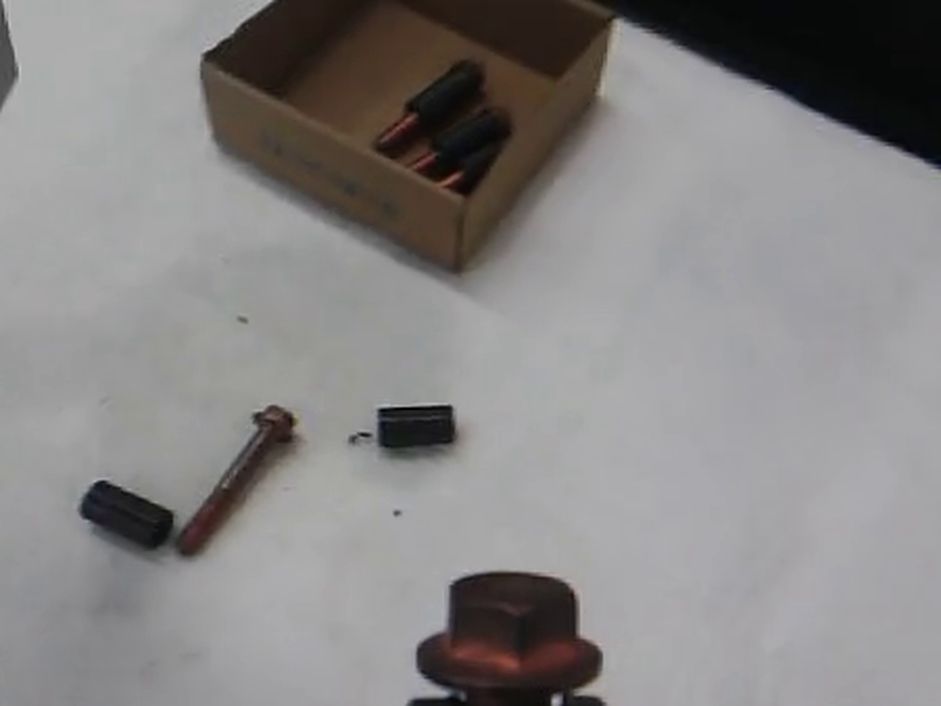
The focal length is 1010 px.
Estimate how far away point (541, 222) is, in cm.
54.9
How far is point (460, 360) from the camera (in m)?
0.505
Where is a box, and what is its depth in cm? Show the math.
Location: (324, 178)
Endpoints: (213, 135), (568, 135)
Apparent size = 568 - 213 = 355 px
Physical size ≈ 19.0 cm
Distance from the camera = focal length * physical size / apparent size = 1010 * 19.0 / 355 = 54.1 cm
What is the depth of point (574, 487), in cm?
47.8
